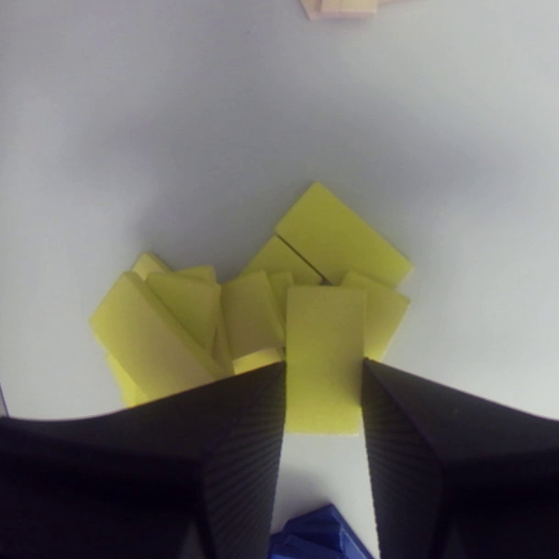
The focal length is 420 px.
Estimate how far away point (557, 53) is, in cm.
12.7
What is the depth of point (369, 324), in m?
0.13
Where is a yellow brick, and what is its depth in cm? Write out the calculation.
Location: (327, 307)
Endpoints: (287, 358), (361, 362)
Size in the image = sqrt((361 - 287)^2 + (362 - 358)^2) = 74 px
Physical size ≈ 2.3 cm
Depth = focal length * physical size / size in the image = 420 * 2.3 / 74 = 13.1 cm
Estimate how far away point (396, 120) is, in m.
0.14
